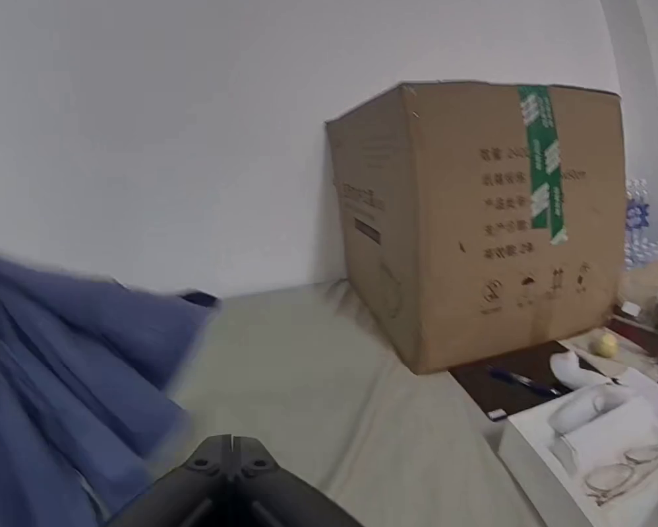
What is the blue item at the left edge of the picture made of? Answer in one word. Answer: Fabric
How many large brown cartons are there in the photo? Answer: There is one large brown carton.
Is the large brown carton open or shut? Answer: The large brown carton is shut.
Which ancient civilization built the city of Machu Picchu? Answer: The Inca civilization built Machu Picchu.
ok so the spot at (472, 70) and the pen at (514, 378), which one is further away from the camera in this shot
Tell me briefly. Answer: the spot at (472, 70)
